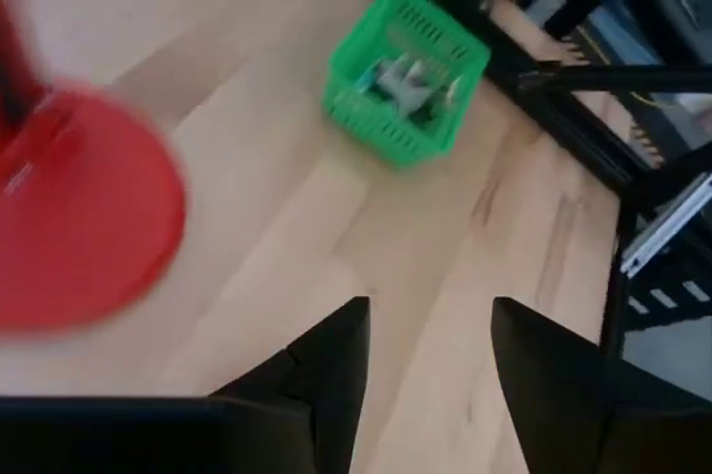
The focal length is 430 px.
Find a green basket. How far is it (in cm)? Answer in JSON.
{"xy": [405, 26], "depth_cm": 42.6}
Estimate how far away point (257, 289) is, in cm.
29.1
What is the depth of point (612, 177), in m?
0.55
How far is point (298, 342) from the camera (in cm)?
7.8
